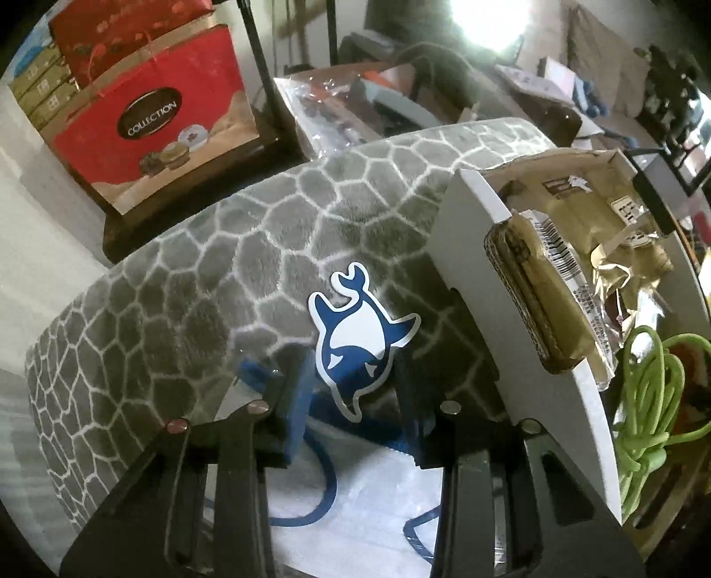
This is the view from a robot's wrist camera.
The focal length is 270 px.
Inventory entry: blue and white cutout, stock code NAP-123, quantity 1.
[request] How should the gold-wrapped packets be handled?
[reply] Gently, without crushing them.
[request] What is the distance between the camera and the red gift bag seen at (151,120)? A rough figure will do.
[reply] 0.28 meters.
[request] At what distance from the camera does the white bag seen at (355,501) appear? A rough figure will do.
[reply] 0.10 meters.
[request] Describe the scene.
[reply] A dark two-fingered gripper is over a blue and white sticker-like cutout lying on a grey cloth with a pale, cell-like pattern. To the right, a white box holds gold-wrapped packets, with a coiled green cord beside them. Red packaging and a cluttered room with a bright light are in the background.
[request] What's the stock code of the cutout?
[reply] The cutout's stock code is NAP-123.
[request] Is the grey patterned blanket seen at (200,250) further back in the scene than the point at (252,392)?
[reply] Yes.
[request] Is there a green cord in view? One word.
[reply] Yes
[request] 0.4 meters: is the point at (380,237) farther than that from the camera?
[reply] No.
